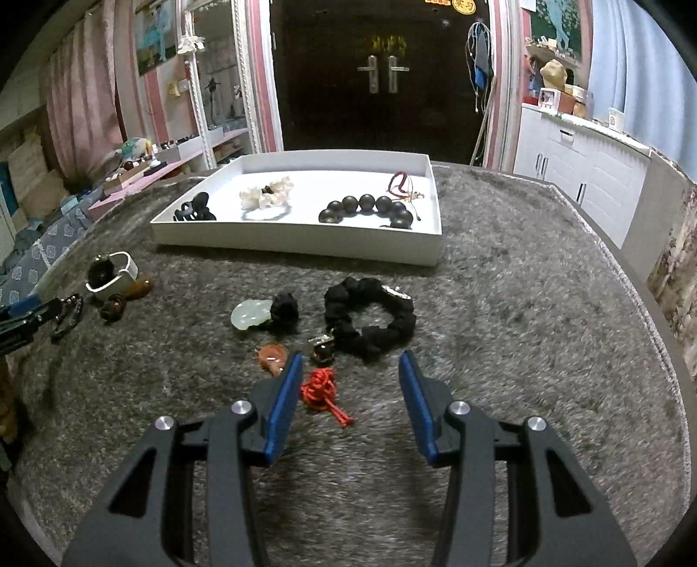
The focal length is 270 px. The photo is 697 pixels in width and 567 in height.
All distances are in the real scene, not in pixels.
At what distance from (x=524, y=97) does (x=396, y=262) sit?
163.2 cm

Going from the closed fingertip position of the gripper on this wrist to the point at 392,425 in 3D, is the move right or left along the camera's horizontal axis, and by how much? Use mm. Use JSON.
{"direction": "right", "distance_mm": 22}

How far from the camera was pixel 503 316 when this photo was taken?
0.178m

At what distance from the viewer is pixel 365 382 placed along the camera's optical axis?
0.489 feet

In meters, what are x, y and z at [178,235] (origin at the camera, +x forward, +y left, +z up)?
(0.261, 0.197, 0.059)

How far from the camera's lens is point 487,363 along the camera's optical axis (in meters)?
0.151

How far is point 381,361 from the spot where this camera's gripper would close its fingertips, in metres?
0.037

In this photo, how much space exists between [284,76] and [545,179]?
171.4cm

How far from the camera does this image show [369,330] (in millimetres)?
162

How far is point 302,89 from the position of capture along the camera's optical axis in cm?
143.8

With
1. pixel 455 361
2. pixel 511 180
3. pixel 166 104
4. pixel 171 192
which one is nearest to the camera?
pixel 455 361

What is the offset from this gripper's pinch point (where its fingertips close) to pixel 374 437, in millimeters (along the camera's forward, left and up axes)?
(-6, -12, -42)

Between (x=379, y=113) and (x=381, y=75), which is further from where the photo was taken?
(x=379, y=113)

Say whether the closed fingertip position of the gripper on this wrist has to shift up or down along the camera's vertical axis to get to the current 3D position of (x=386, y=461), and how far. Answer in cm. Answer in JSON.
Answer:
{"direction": "down", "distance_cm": 5.1}

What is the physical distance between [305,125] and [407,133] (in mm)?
711

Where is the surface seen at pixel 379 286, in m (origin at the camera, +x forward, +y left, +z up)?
(0.192, -0.022, 0.000)

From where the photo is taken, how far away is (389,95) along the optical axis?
141.4cm

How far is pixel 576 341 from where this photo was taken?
15.1 cm

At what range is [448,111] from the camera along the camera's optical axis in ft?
4.641

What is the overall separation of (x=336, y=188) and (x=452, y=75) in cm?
165.3

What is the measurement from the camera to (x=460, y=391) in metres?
0.139

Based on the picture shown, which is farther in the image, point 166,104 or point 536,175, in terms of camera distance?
point 166,104

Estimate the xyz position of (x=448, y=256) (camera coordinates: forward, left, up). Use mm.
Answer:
(233, -90, 27)

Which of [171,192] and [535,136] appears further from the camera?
[535,136]

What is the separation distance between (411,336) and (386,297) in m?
0.033

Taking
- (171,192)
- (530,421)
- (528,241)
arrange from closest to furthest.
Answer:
(530,421) → (528,241) → (171,192)

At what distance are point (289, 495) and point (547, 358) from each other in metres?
0.182
